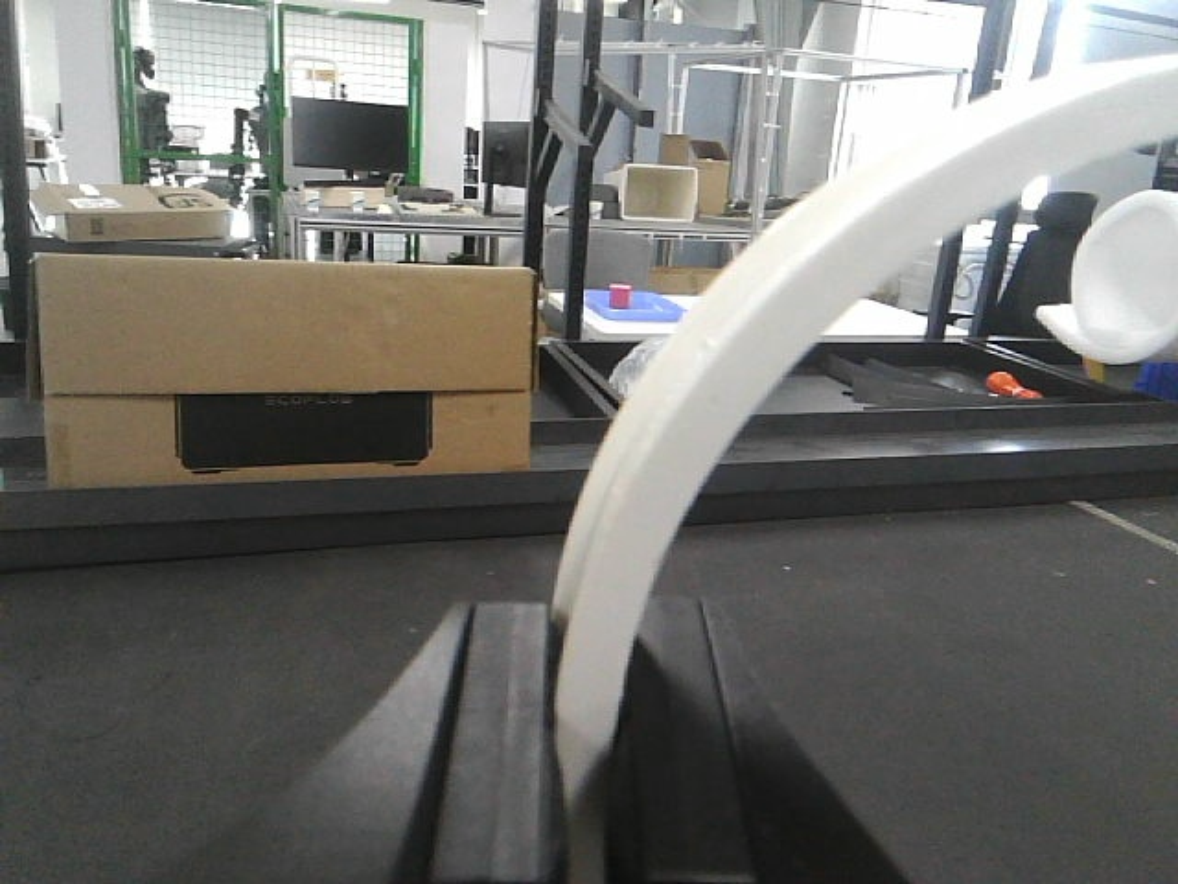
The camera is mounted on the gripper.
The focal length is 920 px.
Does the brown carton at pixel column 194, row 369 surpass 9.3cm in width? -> Yes
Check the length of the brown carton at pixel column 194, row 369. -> Around 45.0cm
